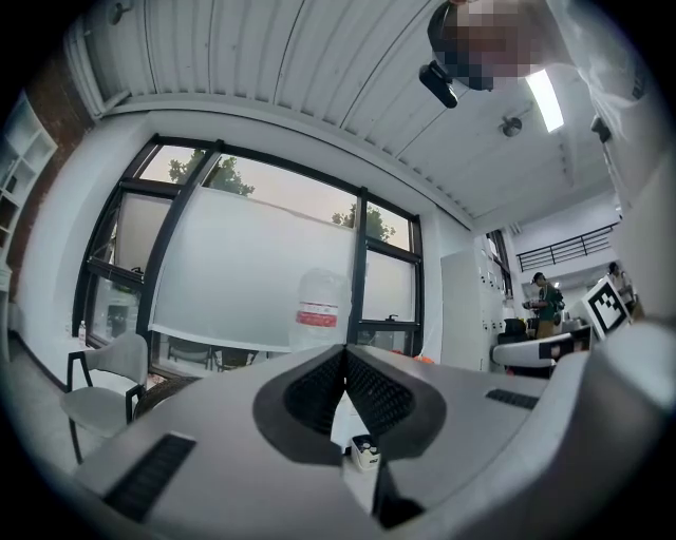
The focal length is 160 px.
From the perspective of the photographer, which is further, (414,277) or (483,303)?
(414,277)

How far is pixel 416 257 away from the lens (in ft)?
6.18

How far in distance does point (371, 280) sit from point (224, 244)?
136.8 cm

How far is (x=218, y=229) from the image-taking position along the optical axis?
1.11 m

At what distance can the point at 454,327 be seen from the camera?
1.34 m

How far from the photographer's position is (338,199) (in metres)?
1.70

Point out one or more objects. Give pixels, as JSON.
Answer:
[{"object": "clear water bottle", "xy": [318, 309]}]

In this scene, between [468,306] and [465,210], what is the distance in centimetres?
182.6

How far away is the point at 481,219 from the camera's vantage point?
2.19 m

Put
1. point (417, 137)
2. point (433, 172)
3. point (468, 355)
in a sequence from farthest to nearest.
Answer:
point (433, 172) > point (417, 137) > point (468, 355)

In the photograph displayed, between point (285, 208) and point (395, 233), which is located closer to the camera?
point (285, 208)

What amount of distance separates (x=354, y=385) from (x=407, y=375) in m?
0.04

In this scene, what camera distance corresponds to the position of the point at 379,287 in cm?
161.6

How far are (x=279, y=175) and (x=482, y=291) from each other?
2.31 m

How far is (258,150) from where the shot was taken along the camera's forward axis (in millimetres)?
1330

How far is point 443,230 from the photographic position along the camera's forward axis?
1878mm

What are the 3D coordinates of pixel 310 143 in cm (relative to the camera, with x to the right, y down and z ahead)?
(-31.8, -124.9, 132.8)

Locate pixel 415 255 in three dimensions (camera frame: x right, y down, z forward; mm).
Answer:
(920, -169, 1886)
